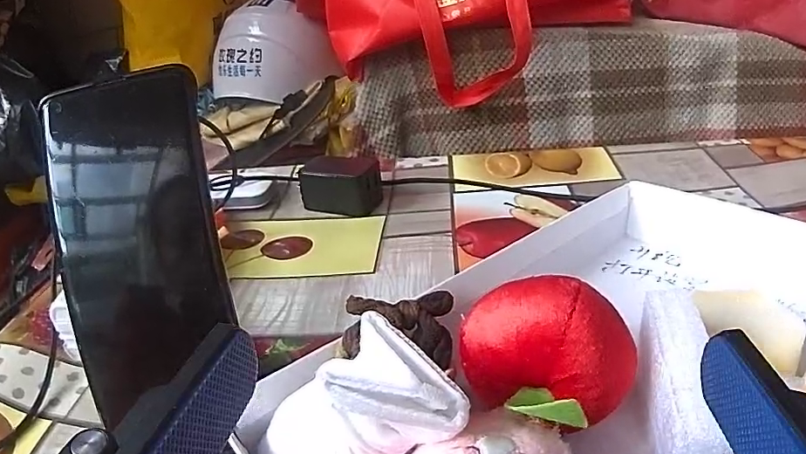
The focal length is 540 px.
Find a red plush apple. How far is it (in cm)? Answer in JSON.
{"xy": [547, 350], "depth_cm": 17.7}
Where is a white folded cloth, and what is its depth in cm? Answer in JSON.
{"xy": [364, 420], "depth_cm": 15.5}
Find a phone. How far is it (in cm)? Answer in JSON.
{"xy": [137, 245], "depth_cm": 17.7}
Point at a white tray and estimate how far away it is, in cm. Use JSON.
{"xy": [791, 228], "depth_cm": 28.8}
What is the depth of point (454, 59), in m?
0.618
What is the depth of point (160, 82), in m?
0.185
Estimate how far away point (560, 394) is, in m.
0.176
